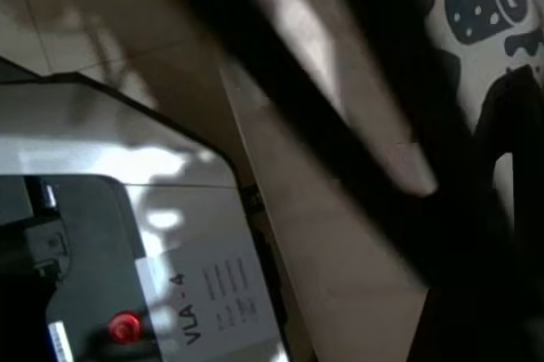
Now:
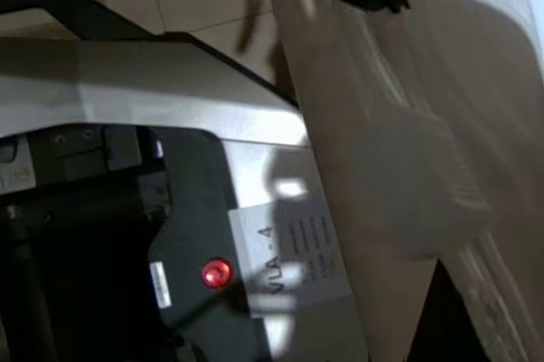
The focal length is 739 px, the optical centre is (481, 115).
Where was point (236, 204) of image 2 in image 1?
[143, 253]
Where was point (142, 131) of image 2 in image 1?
[31, 181]
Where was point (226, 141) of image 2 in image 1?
[129, 185]
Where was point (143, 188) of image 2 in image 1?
[32, 242]
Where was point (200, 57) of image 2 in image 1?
[95, 98]
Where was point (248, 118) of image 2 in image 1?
[152, 159]
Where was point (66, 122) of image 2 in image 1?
out of view
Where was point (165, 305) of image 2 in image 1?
out of view
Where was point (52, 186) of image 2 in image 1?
out of view
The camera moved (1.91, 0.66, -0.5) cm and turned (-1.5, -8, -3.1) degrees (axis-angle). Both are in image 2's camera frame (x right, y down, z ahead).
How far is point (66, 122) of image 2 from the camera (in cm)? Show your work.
Same point in image 1: out of view, so can't triangulate
Depth by eye ≈ 67.0 cm
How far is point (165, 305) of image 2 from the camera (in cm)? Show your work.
Same point in image 1: out of view, so can't triangulate
Depth by eye ≈ 67.1 cm
